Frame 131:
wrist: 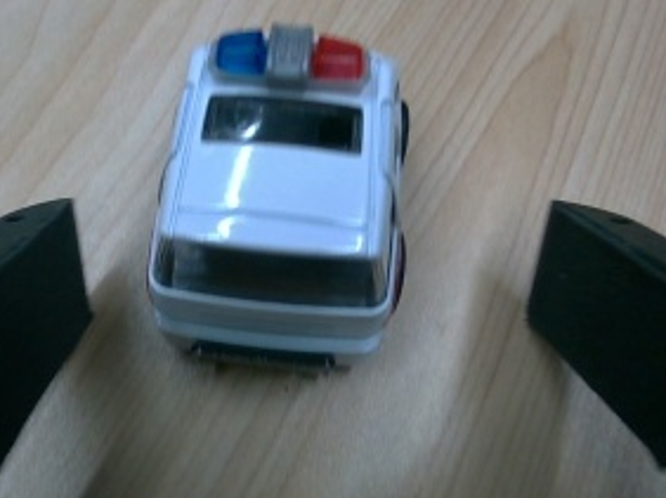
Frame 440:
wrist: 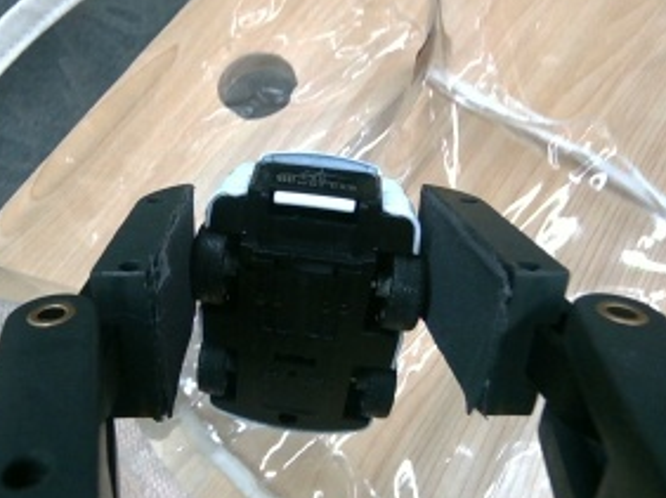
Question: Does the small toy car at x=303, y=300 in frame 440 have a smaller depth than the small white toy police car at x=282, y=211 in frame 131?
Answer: No

